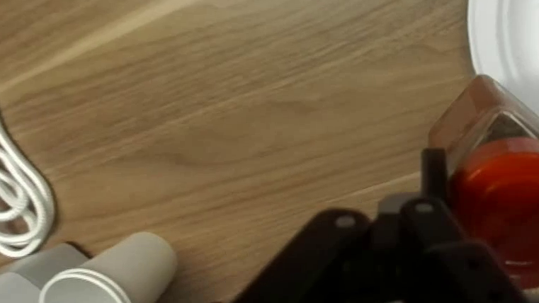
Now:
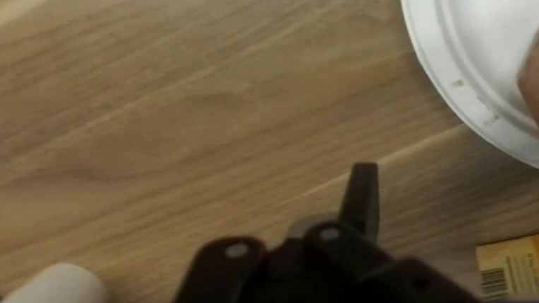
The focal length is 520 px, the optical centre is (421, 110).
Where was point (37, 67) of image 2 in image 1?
[152, 66]
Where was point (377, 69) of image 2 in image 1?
[429, 92]
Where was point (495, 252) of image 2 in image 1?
hidden
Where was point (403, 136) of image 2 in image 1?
hidden
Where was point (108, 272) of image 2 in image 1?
[180, 244]
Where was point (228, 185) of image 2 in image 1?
[292, 181]
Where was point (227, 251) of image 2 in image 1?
on the gripper
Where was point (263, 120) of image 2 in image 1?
[328, 127]
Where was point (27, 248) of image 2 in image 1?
[120, 217]
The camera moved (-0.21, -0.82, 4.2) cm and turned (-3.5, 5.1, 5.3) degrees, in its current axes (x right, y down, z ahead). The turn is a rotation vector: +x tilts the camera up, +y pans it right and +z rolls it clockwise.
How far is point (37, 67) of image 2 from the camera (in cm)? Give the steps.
Match in image 1: (152, 66)
Lens distortion: small
Corrected for the turn = (152, 66) rotated by (3.5, -5.1, -5.3) degrees = (84, 59)
Shift in x = 84 − 37 = 47 px
Pixels from centre = 84 − 421 = -337 px
Depth = (focal length × move right − pixels from centre × move ahead) ÷ shift = (520 × (-0.21) − (-337) × 4.2) ÷ 47 = (-109.2 − (-1415.4)) ÷ 47 = 1306.2 ÷ 47 = 27.8 cm
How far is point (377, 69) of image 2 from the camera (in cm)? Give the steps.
Match in image 1: (429, 92)
Lens distortion: small
Corrected for the turn = (429, 92) rotated by (3.5, -5.1, -5.3) degrees = (379, 62)
Shift in y = 62 − 69 = -7 px, too small to triangulate
Estimated depth ≈ 27.6 cm
